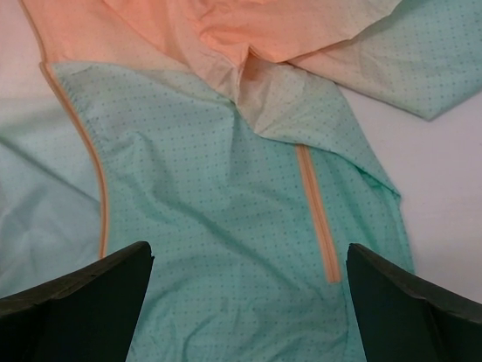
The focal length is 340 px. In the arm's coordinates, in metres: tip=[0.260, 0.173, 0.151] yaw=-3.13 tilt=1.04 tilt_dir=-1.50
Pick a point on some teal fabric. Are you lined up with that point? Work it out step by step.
Teal fabric: pixel (246, 334)
Going straight down, the gripper lands at: (272, 258)
Error right in the picture ≈ -0.019 m
Error up in the picture ≈ -0.058 m
Picture right, in the arm's axes = (cos(yaw), sin(yaw)) = (cos(-3.13), sin(-3.13)) = (-1.000, -0.012)
Picture up, in the arm's axes = (-sin(yaw), cos(yaw)) = (0.012, -1.000)
Move = error right · picture right + error up · picture up = -0.019 · (-1.000, -0.012) + (-0.058) · (0.012, -1.000) = (0.018, 0.058) m
Target = tip + move = (0.260, 0.173) + (0.018, 0.058) = (0.278, 0.231) m
Length of the move = √(0.018² + 0.058²) = 0.061 m
Lined up (within 0.02 m)? 0.061 ≥ 0.02, so no
